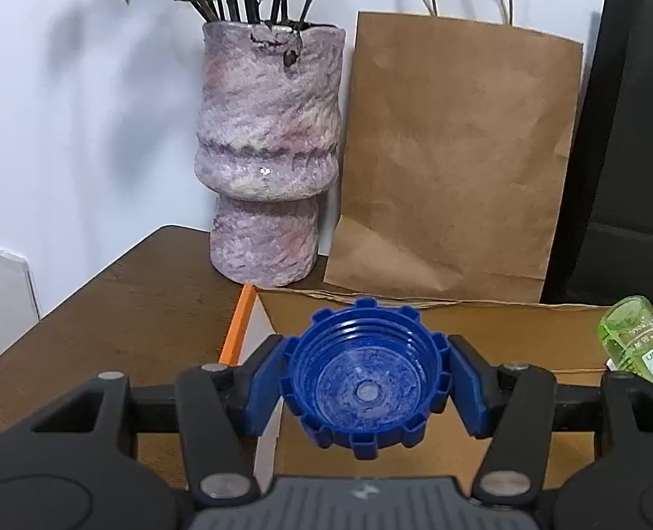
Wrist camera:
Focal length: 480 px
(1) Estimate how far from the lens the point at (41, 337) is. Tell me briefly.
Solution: In camera coordinates, the point at (41, 337) has a depth of 35.4 centimetres.
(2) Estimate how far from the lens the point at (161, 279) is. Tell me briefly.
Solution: In camera coordinates, the point at (161, 279) has a depth of 45.5 centimetres.
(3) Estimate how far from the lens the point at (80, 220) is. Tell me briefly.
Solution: In camera coordinates, the point at (80, 220) has a depth of 64.7 centimetres.
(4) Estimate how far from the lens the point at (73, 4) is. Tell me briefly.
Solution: In camera coordinates, the point at (73, 4) has a depth of 49.7 centimetres.
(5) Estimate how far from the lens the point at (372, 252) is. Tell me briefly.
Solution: In camera coordinates, the point at (372, 252) has a depth of 45.3 centimetres.
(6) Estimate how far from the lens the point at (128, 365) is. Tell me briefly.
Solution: In camera coordinates, the point at (128, 365) has a depth of 34.2 centimetres.
